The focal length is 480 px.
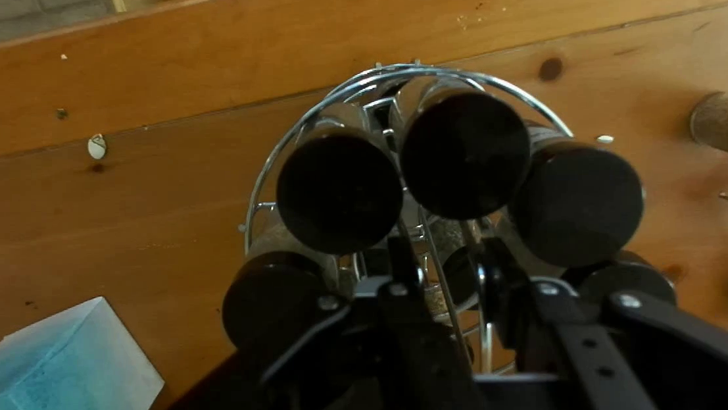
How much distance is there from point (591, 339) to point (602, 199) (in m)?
0.066

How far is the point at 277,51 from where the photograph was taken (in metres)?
0.372

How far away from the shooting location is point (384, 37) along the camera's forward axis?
1.213 ft

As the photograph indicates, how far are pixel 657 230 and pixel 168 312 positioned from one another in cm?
44.7

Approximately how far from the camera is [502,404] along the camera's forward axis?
0.296ft

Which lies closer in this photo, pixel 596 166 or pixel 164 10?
pixel 596 166

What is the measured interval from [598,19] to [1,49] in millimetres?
456

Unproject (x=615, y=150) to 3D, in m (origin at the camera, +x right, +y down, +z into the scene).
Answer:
(0.207, -0.045, 0.401)

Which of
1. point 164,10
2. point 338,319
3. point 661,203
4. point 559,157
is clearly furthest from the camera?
point 661,203

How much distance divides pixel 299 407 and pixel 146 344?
410 mm

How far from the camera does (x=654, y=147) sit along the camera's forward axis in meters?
0.400

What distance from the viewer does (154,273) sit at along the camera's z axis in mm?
437

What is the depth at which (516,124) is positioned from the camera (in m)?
0.146

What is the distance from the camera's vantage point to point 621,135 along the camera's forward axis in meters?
0.397

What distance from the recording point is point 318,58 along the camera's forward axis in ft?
1.228

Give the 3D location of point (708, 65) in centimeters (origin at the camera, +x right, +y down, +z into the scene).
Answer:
(26.8, -10.9, 37.9)

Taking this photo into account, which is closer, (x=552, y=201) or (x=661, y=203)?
(x=552, y=201)

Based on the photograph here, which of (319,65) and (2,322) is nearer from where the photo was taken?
(319,65)

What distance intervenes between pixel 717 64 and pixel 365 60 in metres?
0.273

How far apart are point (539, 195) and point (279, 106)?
273 millimetres

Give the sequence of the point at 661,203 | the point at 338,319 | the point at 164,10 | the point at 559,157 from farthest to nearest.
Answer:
the point at 661,203 → the point at 164,10 → the point at 559,157 → the point at 338,319

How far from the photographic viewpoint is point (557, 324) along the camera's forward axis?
0.364 feet

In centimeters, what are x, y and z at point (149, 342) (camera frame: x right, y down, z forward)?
(-20.7, 13.3, 46.2)
